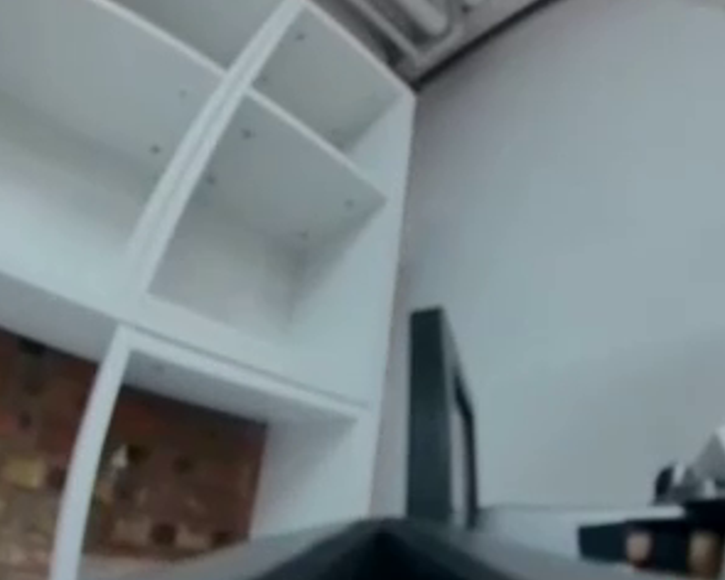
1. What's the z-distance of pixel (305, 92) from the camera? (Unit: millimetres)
743 millimetres.
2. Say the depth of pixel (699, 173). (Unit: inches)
Looks like 21.5 inches.
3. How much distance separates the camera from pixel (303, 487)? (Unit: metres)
Roughly 0.433 metres.
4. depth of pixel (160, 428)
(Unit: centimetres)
The depth is 52.3 centimetres.
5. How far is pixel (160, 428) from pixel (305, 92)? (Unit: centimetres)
roughly 70.0 centimetres
